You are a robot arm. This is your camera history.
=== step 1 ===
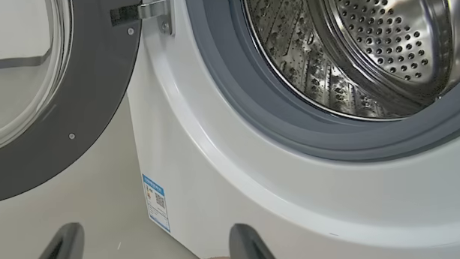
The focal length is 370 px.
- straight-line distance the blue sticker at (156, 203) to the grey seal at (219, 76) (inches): 12.3
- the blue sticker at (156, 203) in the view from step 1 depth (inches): 26.0
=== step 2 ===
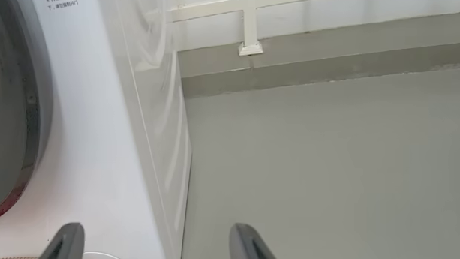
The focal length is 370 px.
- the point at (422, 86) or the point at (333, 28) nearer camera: point at (422, 86)
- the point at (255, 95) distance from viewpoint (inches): 45.8
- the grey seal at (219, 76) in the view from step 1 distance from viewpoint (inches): 17.7
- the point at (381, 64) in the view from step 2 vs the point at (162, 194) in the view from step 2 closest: point at (162, 194) in the view from step 2
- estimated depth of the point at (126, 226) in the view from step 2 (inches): 18.2
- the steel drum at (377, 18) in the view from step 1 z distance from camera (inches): 26.1
